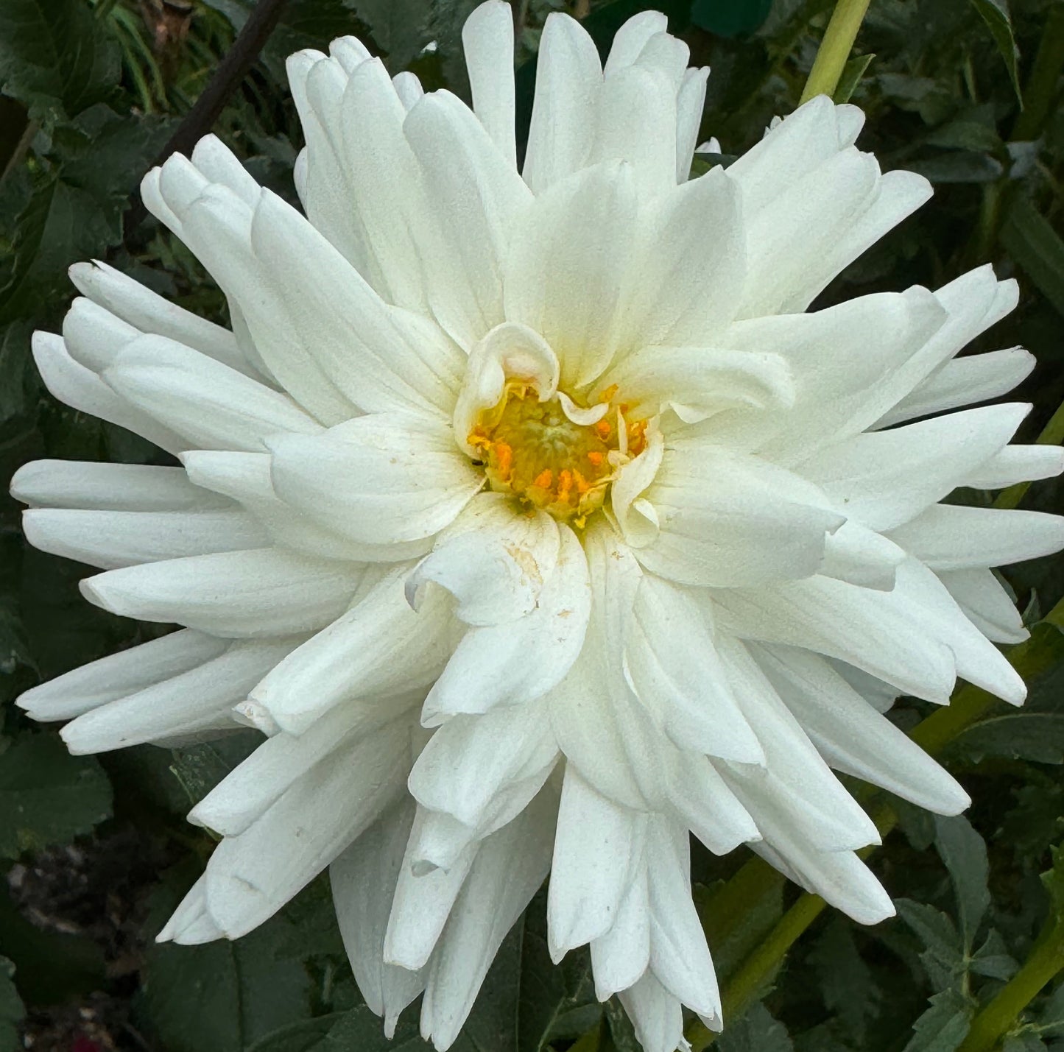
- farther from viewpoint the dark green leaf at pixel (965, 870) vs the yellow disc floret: the dark green leaf
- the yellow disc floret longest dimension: 1 in
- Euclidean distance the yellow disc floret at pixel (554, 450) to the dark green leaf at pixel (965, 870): 4 in
